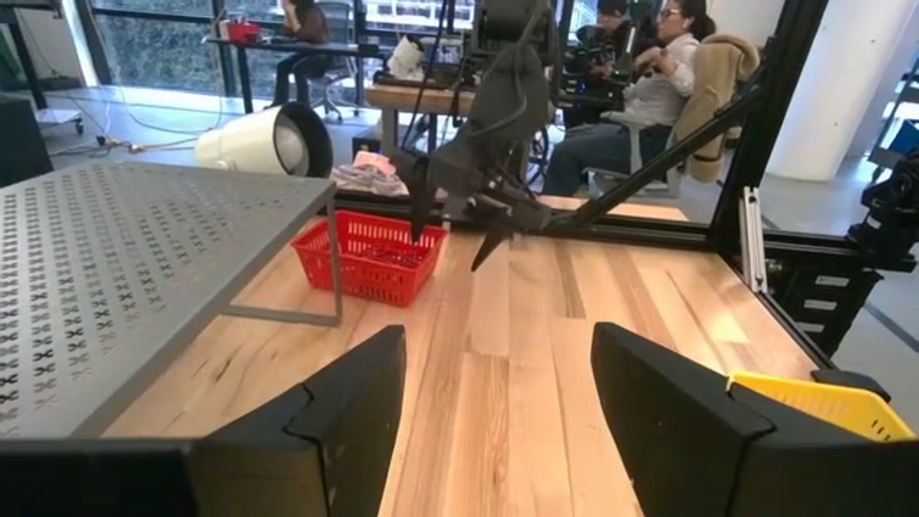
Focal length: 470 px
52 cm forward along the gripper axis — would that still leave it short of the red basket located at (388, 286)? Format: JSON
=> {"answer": false}
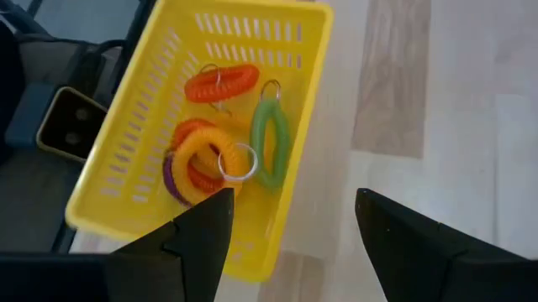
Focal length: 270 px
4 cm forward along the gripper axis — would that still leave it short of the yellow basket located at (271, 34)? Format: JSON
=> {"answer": true}
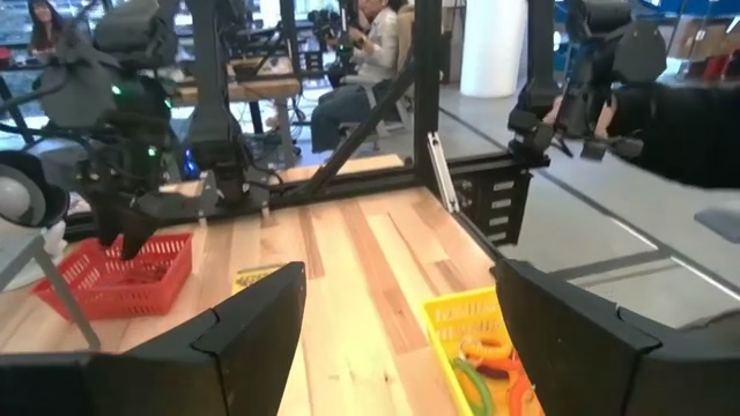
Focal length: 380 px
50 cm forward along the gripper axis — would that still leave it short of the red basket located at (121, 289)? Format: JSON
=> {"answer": false}
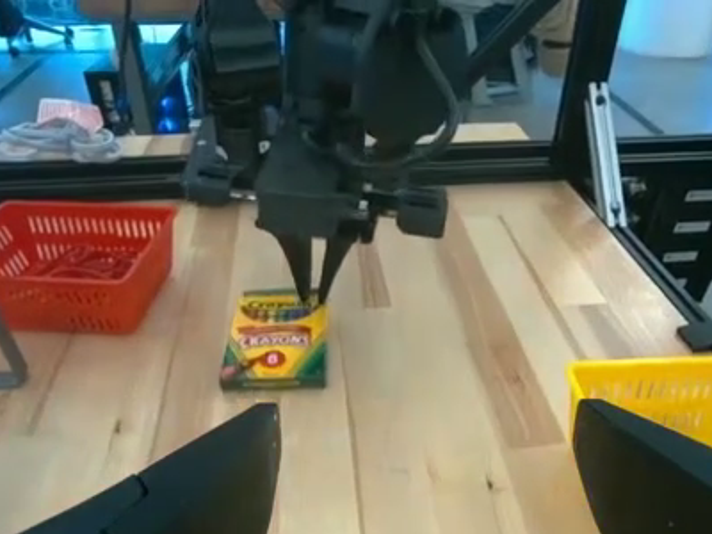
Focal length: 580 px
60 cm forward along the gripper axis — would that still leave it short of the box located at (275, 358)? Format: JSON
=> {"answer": false}
